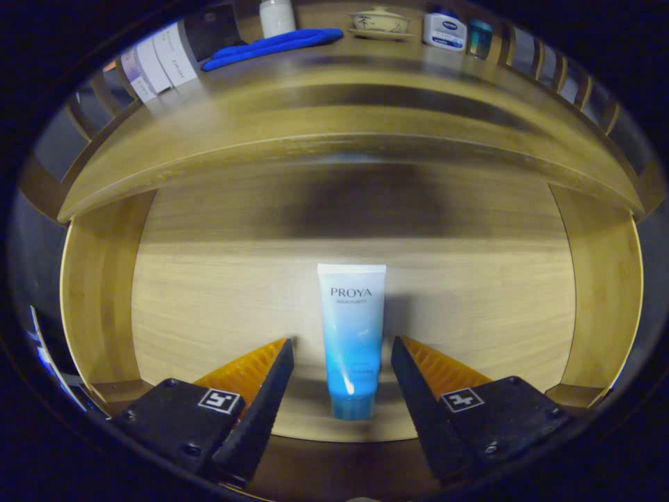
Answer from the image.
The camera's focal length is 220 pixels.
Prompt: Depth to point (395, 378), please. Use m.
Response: 0.136 m

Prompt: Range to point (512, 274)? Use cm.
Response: 14.3 cm

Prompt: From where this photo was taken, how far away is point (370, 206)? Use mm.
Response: 174 mm

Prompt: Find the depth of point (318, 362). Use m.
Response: 0.143 m

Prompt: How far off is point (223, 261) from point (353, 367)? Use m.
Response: 0.137 m

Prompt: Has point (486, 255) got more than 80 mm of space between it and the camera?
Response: yep

